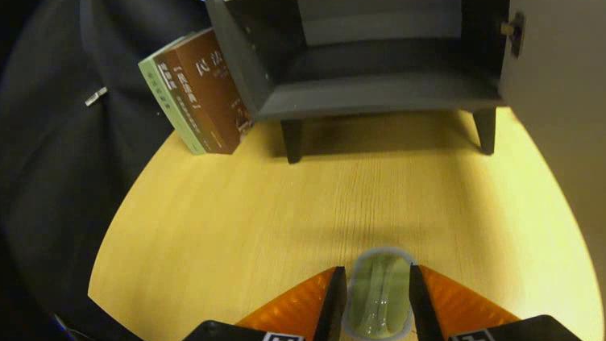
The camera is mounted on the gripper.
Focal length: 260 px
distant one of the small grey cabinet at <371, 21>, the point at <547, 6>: small grey cabinet at <371, 21>
